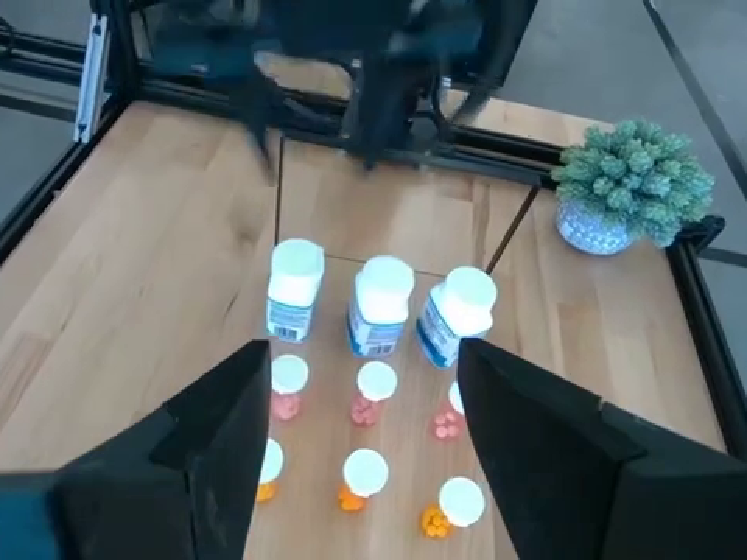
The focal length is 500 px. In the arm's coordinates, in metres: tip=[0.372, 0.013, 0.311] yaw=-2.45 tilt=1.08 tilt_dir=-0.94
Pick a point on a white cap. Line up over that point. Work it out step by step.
White cap: pixel (461, 495)
Where the gripper would land: below the picture
Offset right in the picture ≈ 0.093 m
Offset up in the picture ≈ 0.041 m
Picture right, in the arm's axes = (cos(yaw), sin(yaw)) = (cos(-2.45), sin(-2.45)) = (-0.770, -0.638)
Picture up, in the arm's axes = (-sin(yaw), cos(yaw)) = (0.638, -0.770)
Move = offset right × picture right + offset up × picture up = 0.093 × (-0.770, -0.638) + 0.041 × (0.638, -0.770) = (-0.045, -0.091) m
Goal = tip + move = (0.372, 0.013) + (-0.045, -0.091) = (0.327, -0.078) m
Distance to move = √((-0.045)² + (-0.091)²) = 0.102 m
Lined up before the move (within 0.02 m)? 0.102 ≥ 0.02, so no
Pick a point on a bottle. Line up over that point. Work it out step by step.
Bottle: pixel (299, 255)
Where the gripper would land: below the picture
Offset right in the picture ≈ -0.014 m
Offset up in the picture ≈ 0.206 m
Picture right, in the arm's axes = (cos(yaw), sin(yaw)) = (cos(-2.45), sin(-2.45)) = (-0.770, -0.638)
Picture up, in the arm's axes = (-sin(yaw), cos(yaw)) = (0.638, -0.770)
Move = offset right × picture right + offset up × picture up = -0.014 × (-0.770, -0.638) + 0.206 × (0.638, -0.770) = (0.142, -0.150) m
Goal = tip + move = (0.372, 0.013) + (0.142, -0.150) = (0.514, -0.137) m
Distance to move = √(0.142² + (-0.150)²) = 0.207 m
Lined up before the move (within 0.02 m)? 0.207 ≥ 0.02, so no
